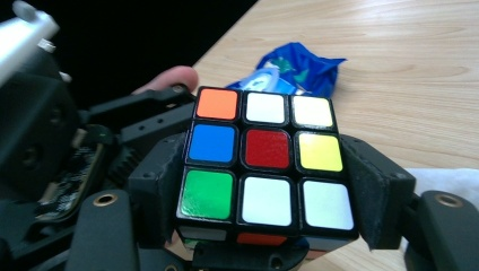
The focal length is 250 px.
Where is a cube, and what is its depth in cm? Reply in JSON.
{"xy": [266, 149], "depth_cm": 8.2}
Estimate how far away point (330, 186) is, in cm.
7.8
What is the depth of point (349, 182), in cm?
8.0
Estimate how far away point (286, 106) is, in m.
0.094
